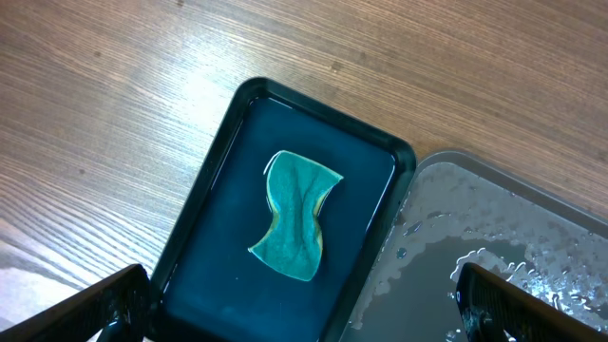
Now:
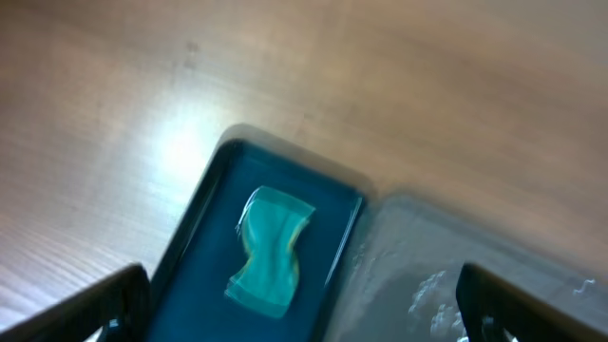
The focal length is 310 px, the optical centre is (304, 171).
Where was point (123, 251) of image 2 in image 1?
[136, 217]
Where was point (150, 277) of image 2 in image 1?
[166, 245]
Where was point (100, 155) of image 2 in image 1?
[103, 112]
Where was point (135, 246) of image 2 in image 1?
[148, 212]
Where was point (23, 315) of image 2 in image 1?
[42, 280]
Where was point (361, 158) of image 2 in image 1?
[398, 115]
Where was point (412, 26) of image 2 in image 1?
out of view
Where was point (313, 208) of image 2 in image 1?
[341, 177]
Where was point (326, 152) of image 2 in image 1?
[357, 108]
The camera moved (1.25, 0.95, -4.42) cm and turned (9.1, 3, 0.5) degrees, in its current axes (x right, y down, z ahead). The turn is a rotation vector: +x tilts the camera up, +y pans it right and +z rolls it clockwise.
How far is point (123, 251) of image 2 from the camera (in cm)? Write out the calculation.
Match in image 1: (136, 217)
Lens distortion: small
Corrected for the turn = (136, 217) rotated by (-9.1, -3, -0.5) degrees = (108, 273)
Disparity in y = 273 - 251 = 22 px
Pixels from centre = 273 - 171 = 102 px
Depth = (focal length * move down - pixels from centre * move ahead) / disparity = (310 * 0.95 - 102 * (-4.42)) / 22 = (294.5 - (-450.84)) / 22 = 745.34 / 22 = 33.9 cm
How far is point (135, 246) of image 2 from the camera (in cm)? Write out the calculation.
Match in image 1: (148, 212)
Lens distortion: small
Corrected for the turn = (148, 212) rotated by (-9.1, -3, -0.5) degrees = (122, 267)
Disparity in y = 267 - 246 = 21 px
Pixels from centre = 267 - 171 = 96 px
Depth = (focal length * move down - pixels from centre * move ahead) / disparity = (310 * 0.95 - 96 * (-4.42)) / 21 = (294.5 - (-424.32)) / 21 = 718.82 / 21 = 34.2 cm
